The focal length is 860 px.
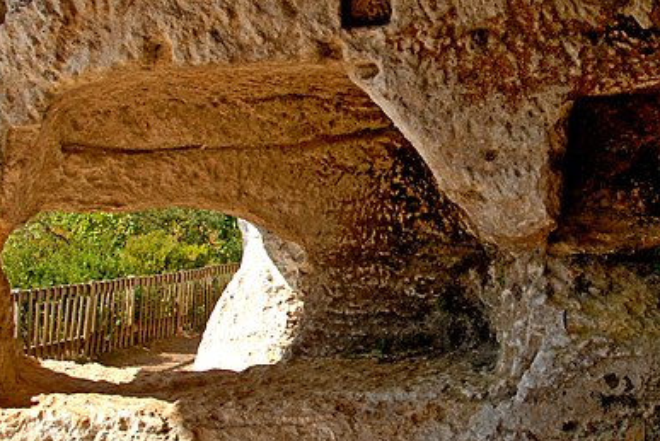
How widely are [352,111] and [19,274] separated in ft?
28.1

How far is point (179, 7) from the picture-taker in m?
3.90

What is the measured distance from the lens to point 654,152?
4.09 metres

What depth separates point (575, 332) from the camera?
3819 millimetres

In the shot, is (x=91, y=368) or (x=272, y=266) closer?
(x=91, y=368)

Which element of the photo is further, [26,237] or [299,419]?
[26,237]

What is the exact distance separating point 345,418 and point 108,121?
7.74 feet

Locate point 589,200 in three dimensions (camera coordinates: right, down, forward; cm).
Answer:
(127, -10, 410)

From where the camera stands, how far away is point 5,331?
475cm

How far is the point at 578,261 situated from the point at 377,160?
1797 millimetres

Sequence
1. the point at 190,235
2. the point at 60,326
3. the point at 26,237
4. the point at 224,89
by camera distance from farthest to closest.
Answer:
the point at 190,235 → the point at 26,237 → the point at 60,326 → the point at 224,89

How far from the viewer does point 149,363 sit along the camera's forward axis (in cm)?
1120

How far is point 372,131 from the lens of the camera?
17.7 ft

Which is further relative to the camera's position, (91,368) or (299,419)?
(91,368)

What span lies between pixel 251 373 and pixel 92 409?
0.86 meters

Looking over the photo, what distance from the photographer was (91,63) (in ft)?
13.1

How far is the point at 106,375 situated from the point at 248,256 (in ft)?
8.22

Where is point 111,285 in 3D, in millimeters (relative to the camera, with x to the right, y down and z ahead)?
(-2702, 807, 11299)

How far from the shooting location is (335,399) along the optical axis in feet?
13.5

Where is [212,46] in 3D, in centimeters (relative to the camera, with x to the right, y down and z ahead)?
(-51, -77, 390)

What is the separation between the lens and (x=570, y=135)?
406 cm

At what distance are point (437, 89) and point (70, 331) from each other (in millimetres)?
7823

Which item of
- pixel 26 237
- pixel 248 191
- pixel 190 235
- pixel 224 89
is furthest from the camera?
pixel 190 235
